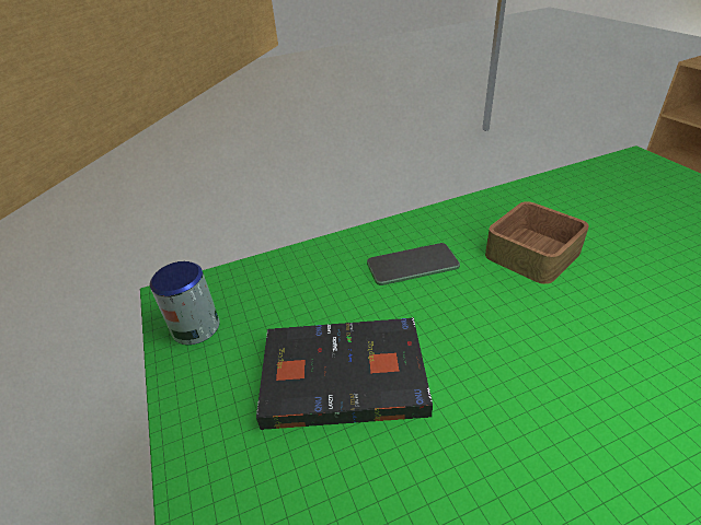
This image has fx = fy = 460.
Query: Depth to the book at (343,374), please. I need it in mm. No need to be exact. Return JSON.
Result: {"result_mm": 594}
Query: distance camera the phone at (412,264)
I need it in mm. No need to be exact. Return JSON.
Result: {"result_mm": 791}
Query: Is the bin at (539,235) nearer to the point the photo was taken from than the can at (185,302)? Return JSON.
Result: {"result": false}
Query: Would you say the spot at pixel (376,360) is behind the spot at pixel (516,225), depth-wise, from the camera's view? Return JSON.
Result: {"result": false}
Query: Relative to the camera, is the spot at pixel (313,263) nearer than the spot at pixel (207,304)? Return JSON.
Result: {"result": false}
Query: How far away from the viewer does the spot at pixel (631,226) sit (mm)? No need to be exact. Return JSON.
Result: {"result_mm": 849}
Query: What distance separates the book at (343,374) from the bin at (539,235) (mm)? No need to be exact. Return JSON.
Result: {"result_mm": 475}
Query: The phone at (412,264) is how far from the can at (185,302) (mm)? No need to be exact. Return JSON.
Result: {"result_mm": 377}
